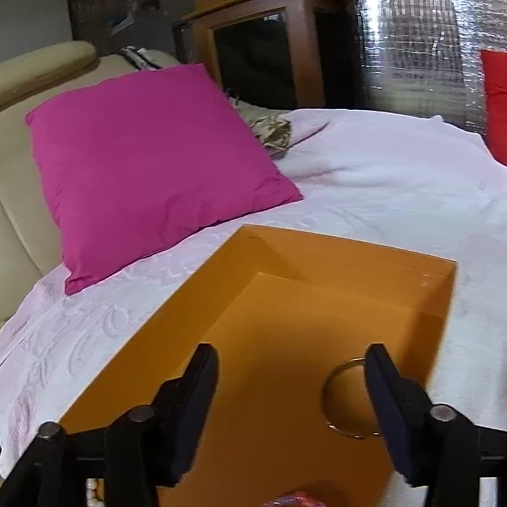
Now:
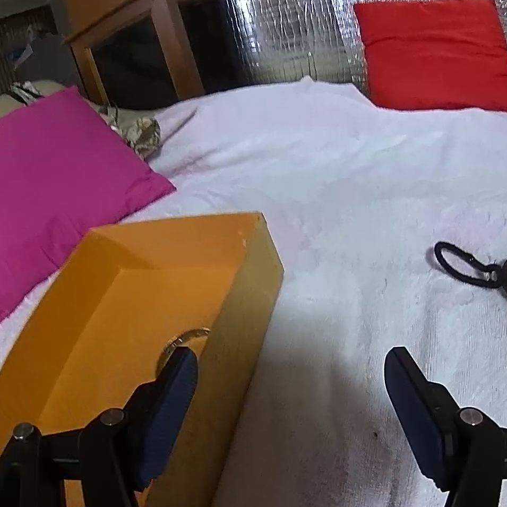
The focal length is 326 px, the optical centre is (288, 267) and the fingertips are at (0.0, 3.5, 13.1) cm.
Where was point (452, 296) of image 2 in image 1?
out of view
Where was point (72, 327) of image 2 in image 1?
[202, 323]
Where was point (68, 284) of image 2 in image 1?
[210, 277]
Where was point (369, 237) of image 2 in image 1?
out of view
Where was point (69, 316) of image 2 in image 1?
[202, 311]
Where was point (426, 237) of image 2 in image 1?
out of view
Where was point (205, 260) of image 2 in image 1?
[372, 289]
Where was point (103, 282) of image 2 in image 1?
[241, 281]
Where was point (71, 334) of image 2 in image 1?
[200, 331]
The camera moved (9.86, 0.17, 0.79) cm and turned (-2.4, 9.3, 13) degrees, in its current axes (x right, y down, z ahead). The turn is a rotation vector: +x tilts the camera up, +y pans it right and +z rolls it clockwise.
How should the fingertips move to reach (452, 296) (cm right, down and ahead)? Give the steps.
In image 1: out of view, so can't triangulate
Depth by eye ~ 22.0 cm
Right of the camera ~ 12.2 cm
Down from the camera ~ 2.1 cm
Offset = (right, down, depth) - fingertips = (12.2, 2.1, 22.0) - (0.0, 3.5, 13.1) = (12.2, -1.4, 8.9) cm
Is that point where the fingertips would close? no
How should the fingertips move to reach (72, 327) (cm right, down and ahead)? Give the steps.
In image 1: (202, 323)
Lens distortion: too large to triangulate
Depth by eye ~ 26.6 cm
Right of the camera ~ -21.2 cm
Down from the camera ~ 5.9 cm
Offset = (right, down, depth) - fingertips = (-21.2, 5.9, 26.6) - (0.0, 3.5, 13.1) = (-21.2, 2.4, 13.5) cm
Is that point where the fingertips would close? no
